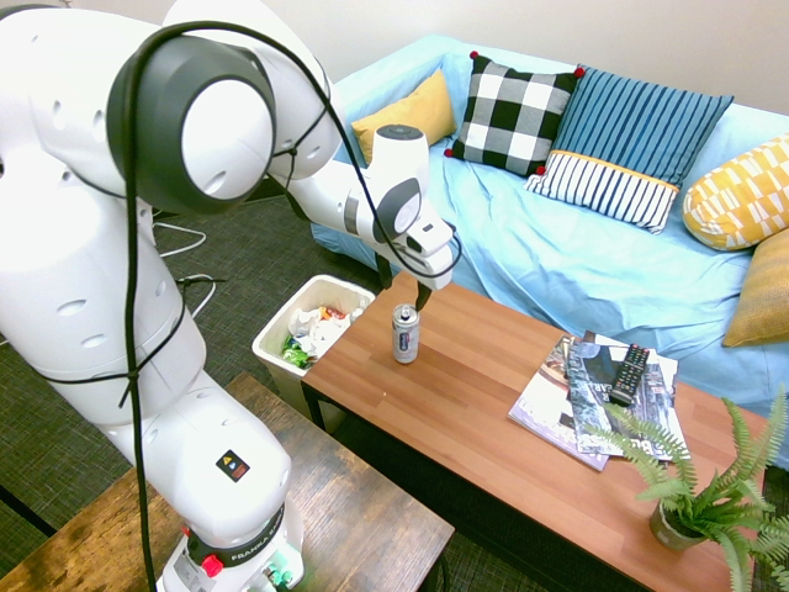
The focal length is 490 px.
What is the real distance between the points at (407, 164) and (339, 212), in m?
0.117
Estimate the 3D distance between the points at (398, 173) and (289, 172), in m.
0.231
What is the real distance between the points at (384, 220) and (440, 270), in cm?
17.5
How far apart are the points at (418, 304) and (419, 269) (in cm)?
10.0
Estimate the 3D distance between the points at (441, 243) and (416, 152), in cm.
15.4
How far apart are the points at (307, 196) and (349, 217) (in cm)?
6.9
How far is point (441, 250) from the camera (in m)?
0.791
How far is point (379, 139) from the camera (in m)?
0.691
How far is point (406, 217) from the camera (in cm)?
69.4
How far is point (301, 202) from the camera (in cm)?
69.8
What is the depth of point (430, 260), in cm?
78.1
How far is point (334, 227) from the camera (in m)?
0.712
